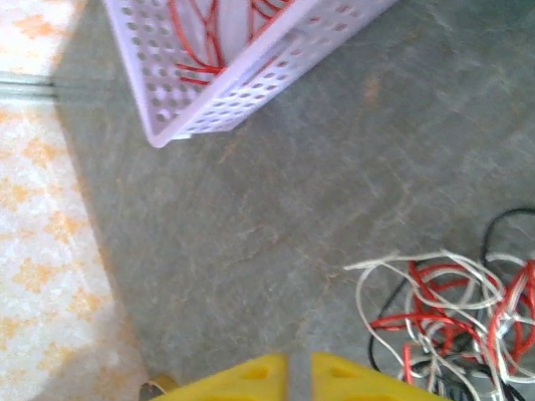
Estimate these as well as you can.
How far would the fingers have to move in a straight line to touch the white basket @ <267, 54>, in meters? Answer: The white basket @ <267, 54> is 0.199 m away.
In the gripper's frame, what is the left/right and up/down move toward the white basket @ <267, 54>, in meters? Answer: It's 0.020 m left and 0.061 m up.
